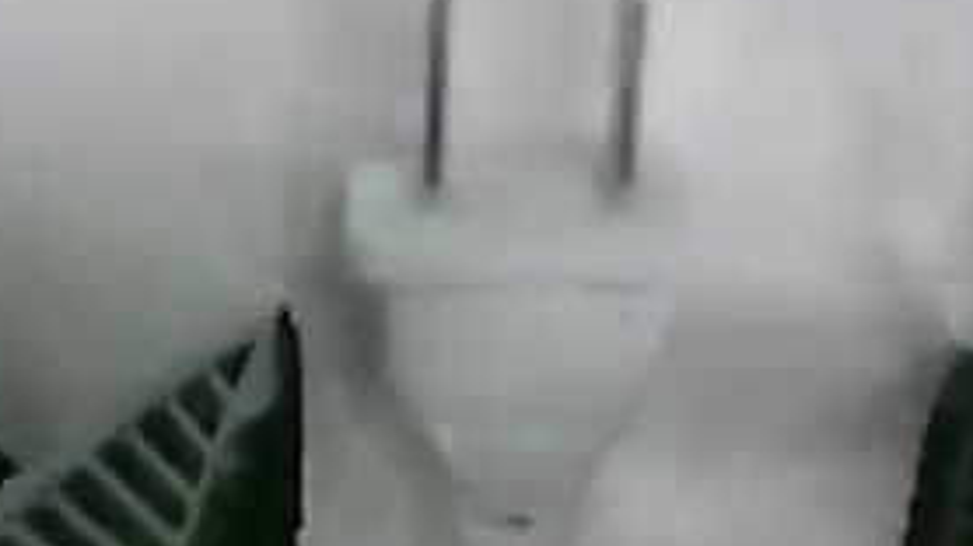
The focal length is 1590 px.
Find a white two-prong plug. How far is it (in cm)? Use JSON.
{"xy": [523, 264], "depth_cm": 11.6}
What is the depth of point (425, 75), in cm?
11.9
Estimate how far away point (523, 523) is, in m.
0.126
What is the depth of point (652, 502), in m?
0.133
